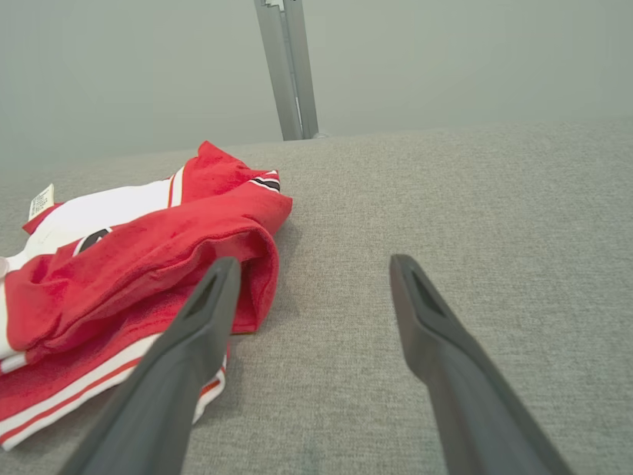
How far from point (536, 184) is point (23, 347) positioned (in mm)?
330

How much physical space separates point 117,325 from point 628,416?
226mm

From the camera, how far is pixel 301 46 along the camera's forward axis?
2.130 feet

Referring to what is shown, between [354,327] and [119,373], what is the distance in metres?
0.113

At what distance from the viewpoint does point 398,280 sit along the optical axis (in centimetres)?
9.9

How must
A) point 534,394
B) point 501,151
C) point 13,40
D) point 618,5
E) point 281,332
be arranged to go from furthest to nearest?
1. point 13,40
2. point 618,5
3. point 501,151
4. point 281,332
5. point 534,394

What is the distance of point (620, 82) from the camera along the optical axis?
61.8 centimetres

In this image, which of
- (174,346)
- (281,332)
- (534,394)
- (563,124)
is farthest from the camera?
(563,124)

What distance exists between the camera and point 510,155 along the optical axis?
325 millimetres

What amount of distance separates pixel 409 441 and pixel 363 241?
124mm

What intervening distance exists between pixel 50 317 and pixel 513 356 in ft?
0.714

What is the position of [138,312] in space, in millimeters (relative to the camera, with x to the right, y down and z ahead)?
(-84, 36, 176)

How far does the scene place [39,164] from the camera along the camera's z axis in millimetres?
839

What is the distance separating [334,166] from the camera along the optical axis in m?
0.342

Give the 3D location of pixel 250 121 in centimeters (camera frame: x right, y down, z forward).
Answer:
(-12.7, -22.3, 72.8)

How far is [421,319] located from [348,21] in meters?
0.648

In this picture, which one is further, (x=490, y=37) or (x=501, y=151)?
(x=490, y=37)

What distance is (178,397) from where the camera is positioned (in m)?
0.069

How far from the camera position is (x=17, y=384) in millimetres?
177

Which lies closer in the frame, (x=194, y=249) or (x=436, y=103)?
(x=194, y=249)

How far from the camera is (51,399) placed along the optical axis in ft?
0.559

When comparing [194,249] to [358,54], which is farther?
[358,54]

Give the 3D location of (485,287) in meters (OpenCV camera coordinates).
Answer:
(0.092, 0.027, 0.210)
